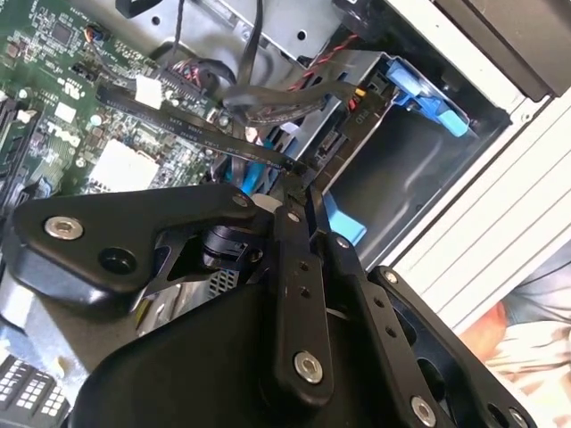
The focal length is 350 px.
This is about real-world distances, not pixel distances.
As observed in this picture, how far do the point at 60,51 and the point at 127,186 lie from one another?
11.2 cm

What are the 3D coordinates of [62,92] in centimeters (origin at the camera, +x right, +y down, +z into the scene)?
(-17.4, -9.5, 27.3)

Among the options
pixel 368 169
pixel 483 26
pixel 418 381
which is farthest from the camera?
pixel 368 169

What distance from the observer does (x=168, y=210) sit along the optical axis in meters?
0.089

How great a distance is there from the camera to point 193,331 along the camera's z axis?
6.9 cm

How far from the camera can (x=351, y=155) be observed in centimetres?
18.0

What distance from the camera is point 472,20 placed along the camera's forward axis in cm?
13.9

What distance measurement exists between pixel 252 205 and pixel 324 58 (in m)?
0.139

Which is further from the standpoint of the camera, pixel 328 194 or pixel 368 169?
pixel 368 169

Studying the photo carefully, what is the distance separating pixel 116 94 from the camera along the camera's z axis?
0.145 metres

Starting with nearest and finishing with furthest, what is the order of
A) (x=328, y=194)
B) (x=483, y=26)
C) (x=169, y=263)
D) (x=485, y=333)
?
(x=169, y=263) → (x=483, y=26) → (x=328, y=194) → (x=485, y=333)

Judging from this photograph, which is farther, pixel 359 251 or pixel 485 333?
pixel 485 333

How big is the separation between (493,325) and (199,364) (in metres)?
0.664

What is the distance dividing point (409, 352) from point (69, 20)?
0.307 metres

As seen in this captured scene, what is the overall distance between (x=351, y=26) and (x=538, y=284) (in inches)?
27.54

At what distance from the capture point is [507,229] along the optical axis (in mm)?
396

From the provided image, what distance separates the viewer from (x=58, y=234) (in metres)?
0.066

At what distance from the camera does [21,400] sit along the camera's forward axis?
294 millimetres

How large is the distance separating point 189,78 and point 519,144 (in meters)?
0.321

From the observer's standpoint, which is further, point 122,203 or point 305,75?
point 305,75

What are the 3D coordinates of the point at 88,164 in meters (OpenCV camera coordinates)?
(-0.168, -0.042, 0.299)

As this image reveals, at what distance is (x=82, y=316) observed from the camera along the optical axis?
0.066 m

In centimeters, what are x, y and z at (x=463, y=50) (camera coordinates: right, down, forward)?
(7.4, -6.7, 14.4)
